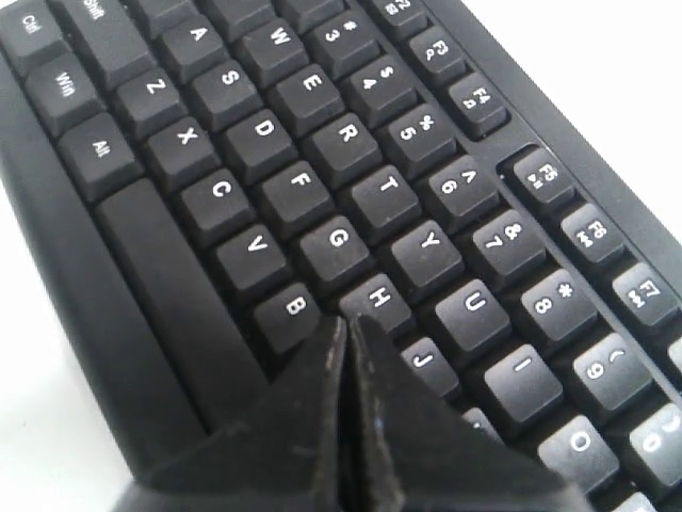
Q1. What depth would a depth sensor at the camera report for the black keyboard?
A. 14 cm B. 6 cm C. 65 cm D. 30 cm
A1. A

